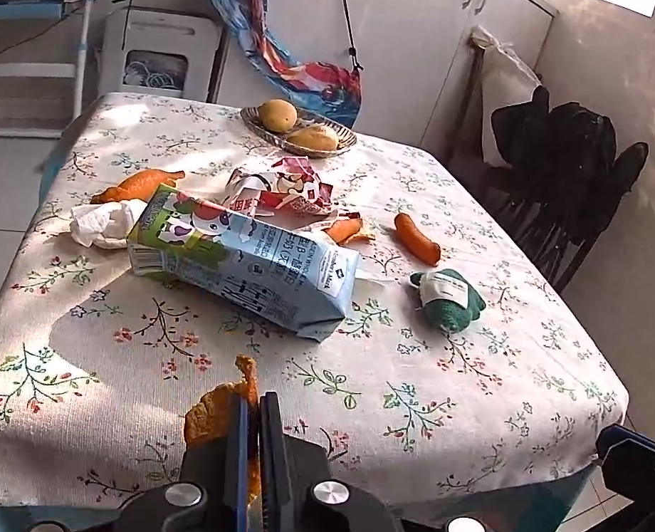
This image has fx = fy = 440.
the sausage located at x=419, y=238 camera range (cm): 39
d(the sausage located at x=419, y=238, the floral-cloth table located at x=77, y=404) (cm): 31
the milk carton located at x=248, y=261/the surface at x=382, y=141 closer to camera: milk carton located at x=248, y=261
